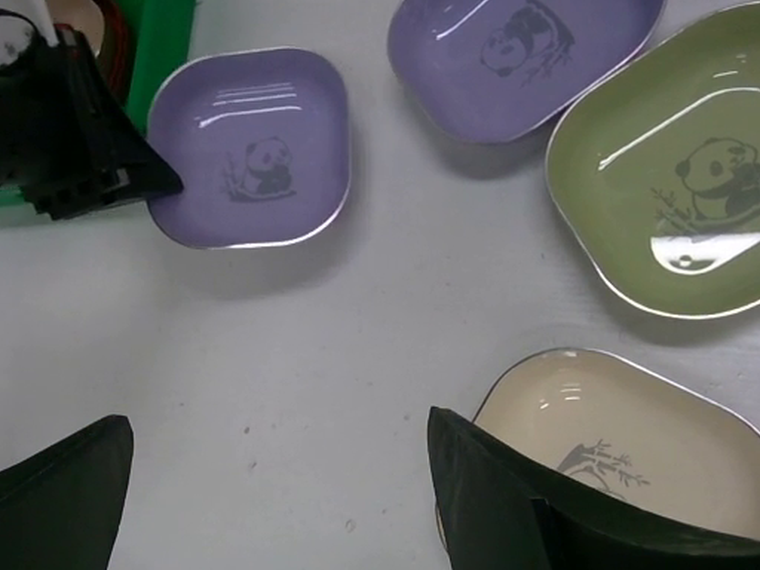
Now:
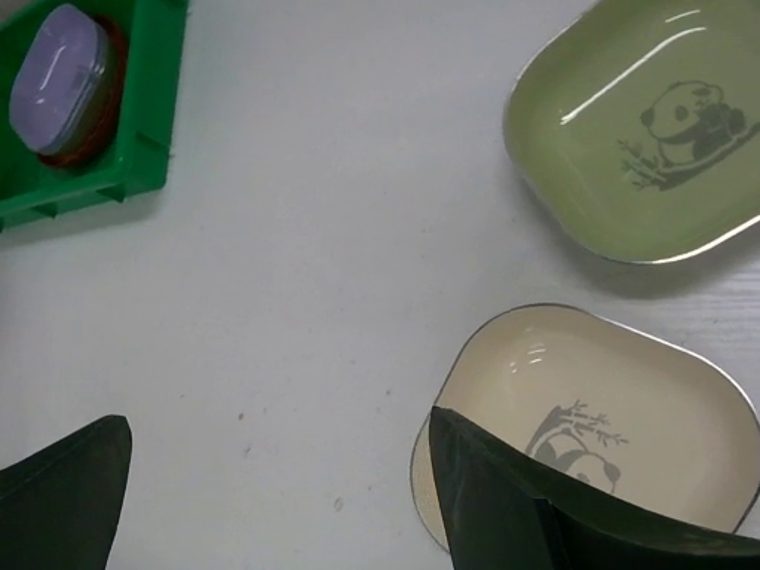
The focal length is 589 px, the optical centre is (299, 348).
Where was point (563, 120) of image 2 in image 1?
[601, 164]
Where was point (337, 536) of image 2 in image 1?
[348, 557]
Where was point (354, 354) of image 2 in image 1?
[371, 376]
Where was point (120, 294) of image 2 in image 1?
[114, 292]
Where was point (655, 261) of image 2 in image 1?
[685, 316]
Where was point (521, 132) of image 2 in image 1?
[561, 173]
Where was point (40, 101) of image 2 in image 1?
hidden
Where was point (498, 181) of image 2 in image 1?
[528, 216]
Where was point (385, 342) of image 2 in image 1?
[405, 366]
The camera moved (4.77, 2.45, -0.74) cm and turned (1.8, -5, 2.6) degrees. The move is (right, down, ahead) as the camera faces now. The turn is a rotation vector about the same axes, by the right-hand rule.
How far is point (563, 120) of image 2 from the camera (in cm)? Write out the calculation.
In image 1: (601, 164)
Lens distortion: small
Corrected for the turn = (601, 164) rotated by (-1.8, 5, -2.6) degrees = (657, 160)
Parallax in x = 657 - 563 = 94 px
Pixels from centre = 657 - 299 = 358 px
Depth = (focal length * move right - pixels from centre * move ahead) / parallax = (589 * 4.77 - 358 * (-0.74)) / 94 = (2809.53 - (-264.92)) / 94 = 3074.45 / 94 = 32.7 cm
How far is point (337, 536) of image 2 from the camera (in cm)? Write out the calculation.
In image 1: (348, 557)
Lens distortion: small
Corrected for the turn = (348, 557) rotated by (-1.8, 5, -2.6) degrees = (411, 577)
Parallax in x = 411 - 337 = 74 px
Pixels from centre = 411 - 299 = 112 px
Depth = (focal length * move right - pixels from centre * move ahead) / parallax = (589 * 4.77 - 112 * (-0.74)) / 74 = (2809.53 - (-82.88)) / 74 = 2892.41 / 74 = 39.1 cm
